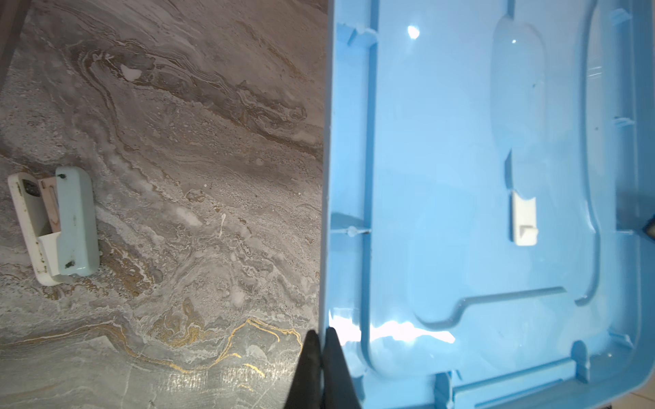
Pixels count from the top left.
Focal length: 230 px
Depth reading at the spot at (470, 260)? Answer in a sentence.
In this image, the depth of the spot at (470, 260) is roughly 0.122 meters.

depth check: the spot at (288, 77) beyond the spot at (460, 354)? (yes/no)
yes

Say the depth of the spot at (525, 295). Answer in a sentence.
The spot at (525, 295) lies at roughly 0.134 meters from the camera.

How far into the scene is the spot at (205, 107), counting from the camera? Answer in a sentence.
The spot at (205, 107) appears at a camera distance of 0.308 meters.

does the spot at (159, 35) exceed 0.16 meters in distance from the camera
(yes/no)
yes

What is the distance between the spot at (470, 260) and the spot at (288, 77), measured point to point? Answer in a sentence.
The Euclidean distance from the spot at (470, 260) to the spot at (288, 77) measures 0.347 meters.

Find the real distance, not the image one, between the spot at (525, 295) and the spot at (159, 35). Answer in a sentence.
The estimated distance from the spot at (159, 35) to the spot at (525, 295) is 0.452 meters.

